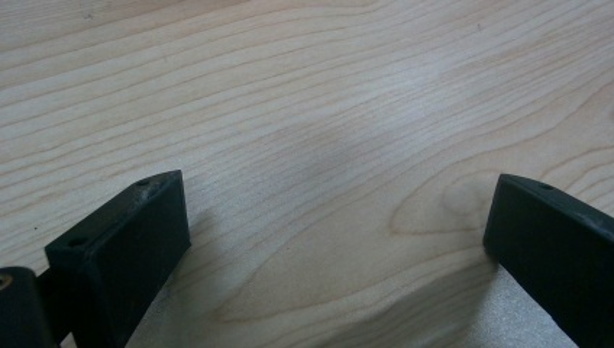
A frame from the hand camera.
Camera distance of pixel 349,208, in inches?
The depth is 4 inches.

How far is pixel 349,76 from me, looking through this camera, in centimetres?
Pixel 349,76 sits about 13 centimetres away.

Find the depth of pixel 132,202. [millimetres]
68 millimetres or so.

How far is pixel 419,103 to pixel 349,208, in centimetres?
~5 centimetres

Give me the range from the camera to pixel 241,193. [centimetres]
10 centimetres.

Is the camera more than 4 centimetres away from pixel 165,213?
Yes

